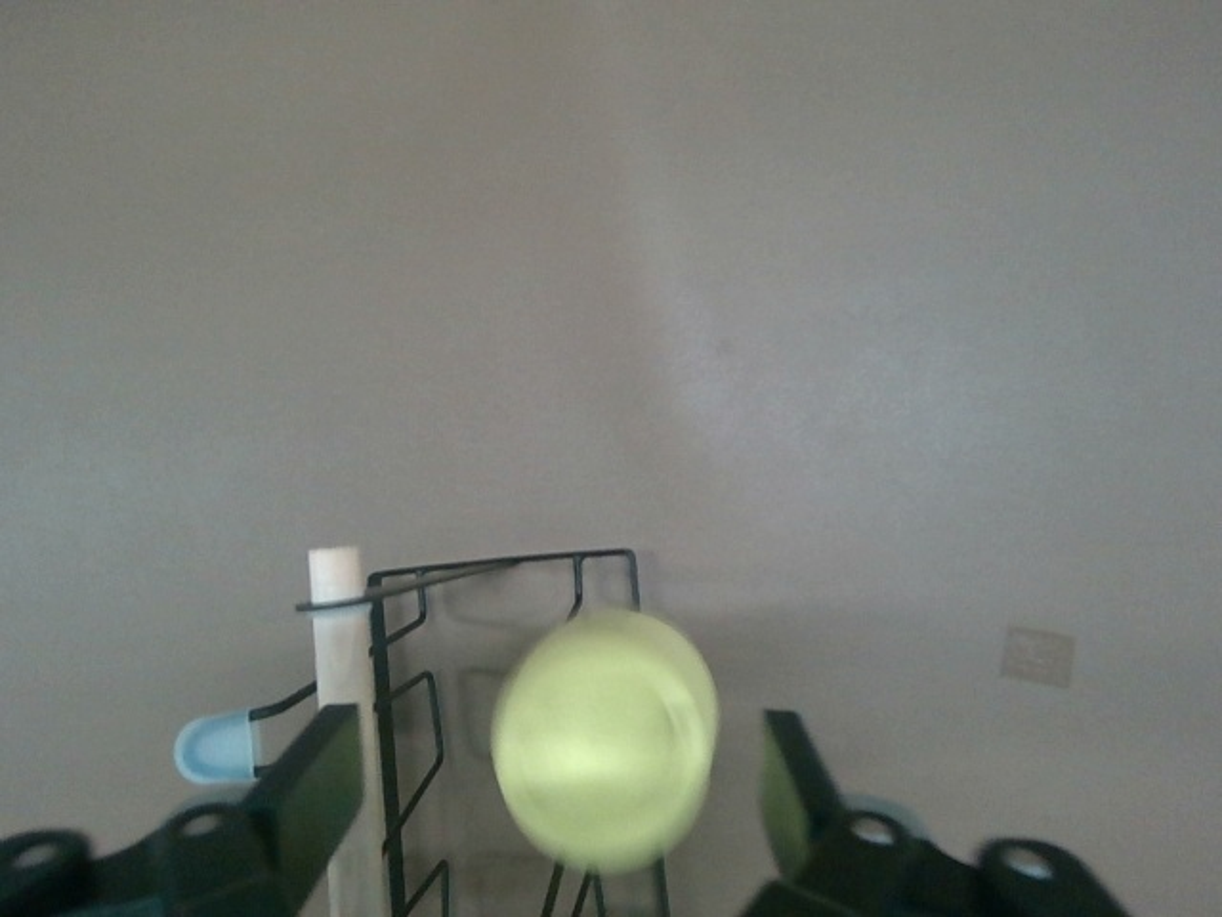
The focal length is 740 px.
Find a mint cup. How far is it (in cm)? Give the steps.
Position in the image: (604, 721)
Endpoints: (493, 718), (710, 760)
Size in pixels = sqrt((710 - 493)^2 + (760 - 718)^2) = 221 px
Physical size ≈ 6.3 cm
Depth = focal length * physical size / size in pixels = 740 * 6.3 / 221 = 21.1 cm
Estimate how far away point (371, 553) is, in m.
0.375
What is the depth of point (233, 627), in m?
0.381
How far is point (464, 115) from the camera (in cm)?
38.7
